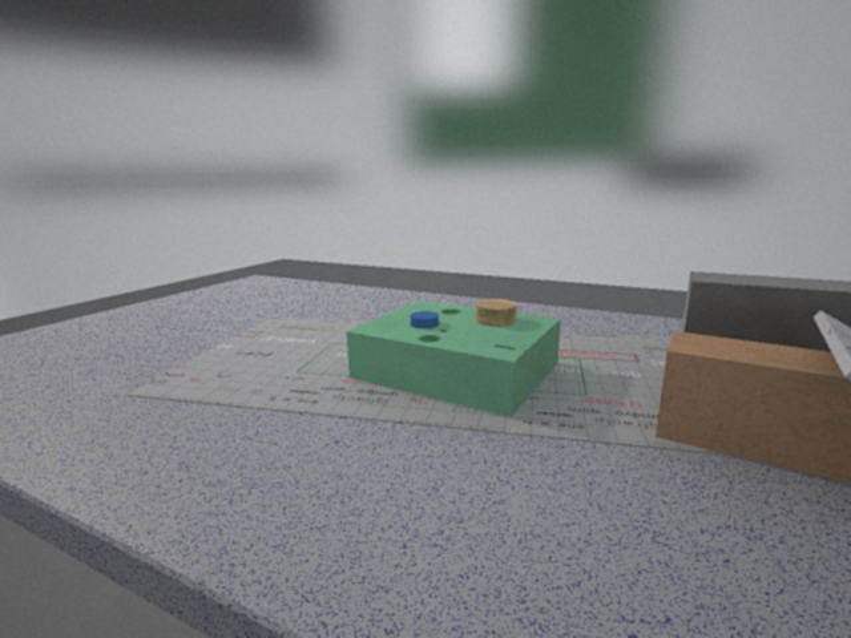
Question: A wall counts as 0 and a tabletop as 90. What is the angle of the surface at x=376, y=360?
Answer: 0°

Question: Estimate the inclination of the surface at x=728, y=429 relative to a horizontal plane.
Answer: 90°

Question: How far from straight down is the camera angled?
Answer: 74°

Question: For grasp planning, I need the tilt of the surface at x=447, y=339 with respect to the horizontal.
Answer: 1°

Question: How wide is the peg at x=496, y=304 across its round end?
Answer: 36 millimetres

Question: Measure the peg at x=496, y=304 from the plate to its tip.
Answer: 15 millimetres

